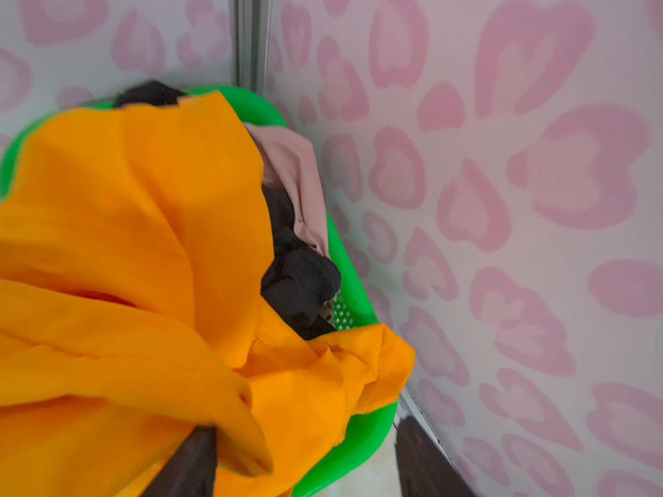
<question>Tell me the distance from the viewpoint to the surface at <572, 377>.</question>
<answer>9.3 inches</answer>
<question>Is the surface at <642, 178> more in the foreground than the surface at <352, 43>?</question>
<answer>yes</answer>
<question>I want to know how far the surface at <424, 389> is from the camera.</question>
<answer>15.7 inches</answer>
